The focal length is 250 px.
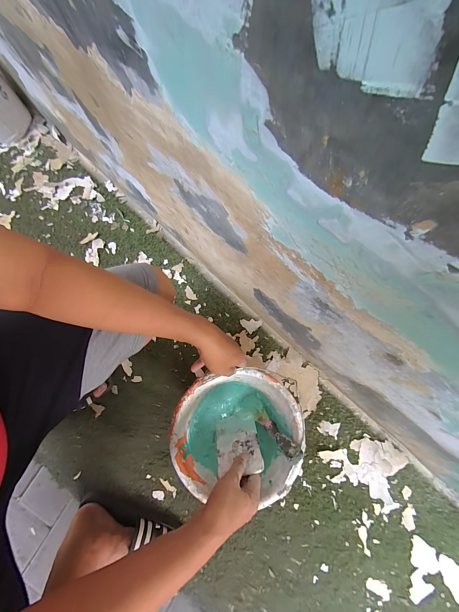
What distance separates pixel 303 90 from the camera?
0.155 m

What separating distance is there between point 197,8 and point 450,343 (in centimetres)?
32.6

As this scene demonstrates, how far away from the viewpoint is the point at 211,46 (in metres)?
0.187

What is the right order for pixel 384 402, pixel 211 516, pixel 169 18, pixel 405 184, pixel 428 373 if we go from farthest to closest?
pixel 384 402 > pixel 211 516 > pixel 428 373 > pixel 169 18 > pixel 405 184

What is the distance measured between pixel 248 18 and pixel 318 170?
3.86 inches

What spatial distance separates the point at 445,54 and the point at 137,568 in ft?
1.579

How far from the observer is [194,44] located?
7.79 inches

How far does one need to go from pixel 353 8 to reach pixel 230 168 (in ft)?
0.562

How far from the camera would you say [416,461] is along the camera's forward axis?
0.595m

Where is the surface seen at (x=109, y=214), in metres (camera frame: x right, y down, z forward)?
(-0.377, -0.287, 0.788)

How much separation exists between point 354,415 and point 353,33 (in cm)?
68.4

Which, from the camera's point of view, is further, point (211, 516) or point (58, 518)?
point (58, 518)

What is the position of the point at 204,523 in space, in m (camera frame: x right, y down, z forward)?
(-0.033, 0.286, 0.331)

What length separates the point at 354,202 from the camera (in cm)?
19.0

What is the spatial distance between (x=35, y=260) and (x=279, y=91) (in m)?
0.307

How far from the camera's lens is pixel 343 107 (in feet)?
0.478

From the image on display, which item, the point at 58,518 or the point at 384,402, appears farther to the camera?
the point at 58,518

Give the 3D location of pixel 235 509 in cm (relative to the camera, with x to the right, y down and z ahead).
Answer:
(0.9, 28.2, 34.9)

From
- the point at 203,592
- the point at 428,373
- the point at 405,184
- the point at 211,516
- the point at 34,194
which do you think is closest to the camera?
the point at 405,184

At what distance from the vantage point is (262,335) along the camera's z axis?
66.6 cm

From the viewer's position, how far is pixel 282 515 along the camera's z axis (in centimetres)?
57.1

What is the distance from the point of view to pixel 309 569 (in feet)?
1.823

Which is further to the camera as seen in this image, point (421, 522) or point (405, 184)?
point (421, 522)
